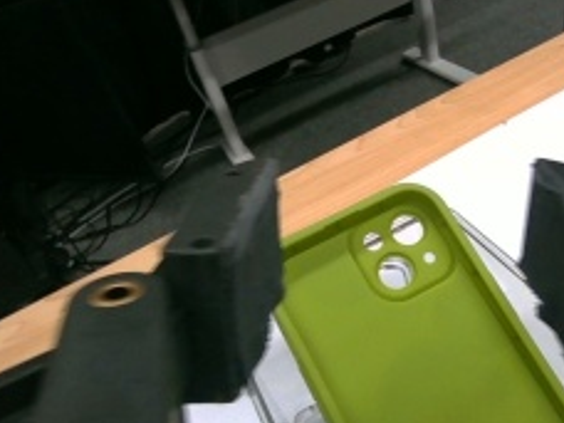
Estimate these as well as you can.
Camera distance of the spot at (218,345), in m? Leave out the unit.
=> 0.083
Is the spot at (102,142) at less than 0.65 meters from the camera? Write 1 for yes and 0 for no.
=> 0
